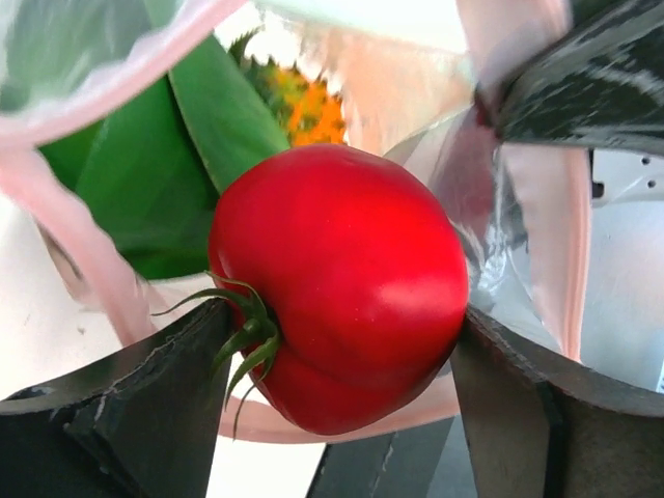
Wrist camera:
how far away is point 269,252 from point 216,367
I need it in cm. Digits only. -> 3.6
how far away is point 515,136 from point 505,71
I need it in cm. Digits only. -> 1.1
how far away is point 644,292 from point 344,205
I need it in cm. Digits only. -> 62.6
Give me the depth of point 269,252. I need it in cm. Digits only. -> 11.7
I'd like the distance from the camera to point 344,205. I need it in cm. Digits only. -> 11.4
Does point 457,367 sit beyond the 20 cm mark from the camera? -> no
Compute the depth of point 216,367 in camera coordinates. I need it in cm. Digits only. -> 12.5
I'm trying to tell which is farther from the camera, point 515,136 or point 644,292. -> point 644,292
